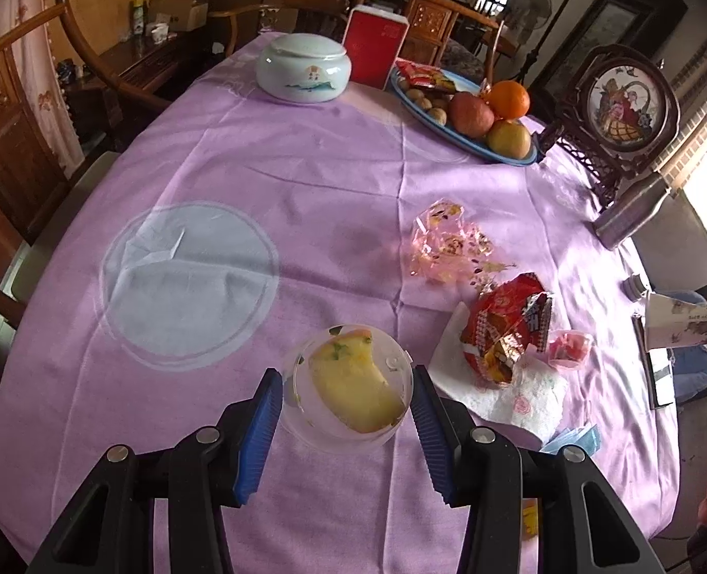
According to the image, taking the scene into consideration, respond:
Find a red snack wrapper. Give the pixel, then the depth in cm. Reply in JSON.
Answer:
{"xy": [505, 331], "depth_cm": 24.7}

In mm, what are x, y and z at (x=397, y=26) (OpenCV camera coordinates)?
(74, -420, 379)

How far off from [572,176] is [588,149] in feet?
0.30

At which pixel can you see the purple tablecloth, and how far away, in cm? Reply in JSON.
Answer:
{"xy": [243, 172], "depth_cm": 30.1}

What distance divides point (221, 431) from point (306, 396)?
4.8 centimetres

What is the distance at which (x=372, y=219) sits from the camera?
312 millimetres

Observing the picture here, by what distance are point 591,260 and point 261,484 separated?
54.6 centimetres

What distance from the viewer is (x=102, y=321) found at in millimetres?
190

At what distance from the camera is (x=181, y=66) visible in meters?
1.40

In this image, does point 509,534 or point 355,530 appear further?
point 355,530

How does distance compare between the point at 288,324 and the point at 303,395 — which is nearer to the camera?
the point at 303,395

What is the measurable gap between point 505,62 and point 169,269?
3.00 meters

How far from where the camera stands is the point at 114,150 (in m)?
1.17

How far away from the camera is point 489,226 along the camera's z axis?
36.5 cm

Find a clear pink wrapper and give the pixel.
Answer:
(444, 244)

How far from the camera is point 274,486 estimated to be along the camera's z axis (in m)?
0.18

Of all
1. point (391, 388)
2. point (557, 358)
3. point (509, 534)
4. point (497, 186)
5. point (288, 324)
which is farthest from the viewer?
point (497, 186)

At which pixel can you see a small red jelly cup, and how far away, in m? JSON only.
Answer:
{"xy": [570, 349], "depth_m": 0.260}

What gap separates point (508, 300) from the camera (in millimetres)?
257

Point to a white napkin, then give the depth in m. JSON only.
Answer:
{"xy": [516, 398], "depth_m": 0.249}

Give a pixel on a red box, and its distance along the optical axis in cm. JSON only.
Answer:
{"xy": [374, 49], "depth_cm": 41.9}

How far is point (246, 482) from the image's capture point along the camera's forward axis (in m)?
0.06

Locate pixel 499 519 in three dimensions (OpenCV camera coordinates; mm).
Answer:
(29, 45, 44)
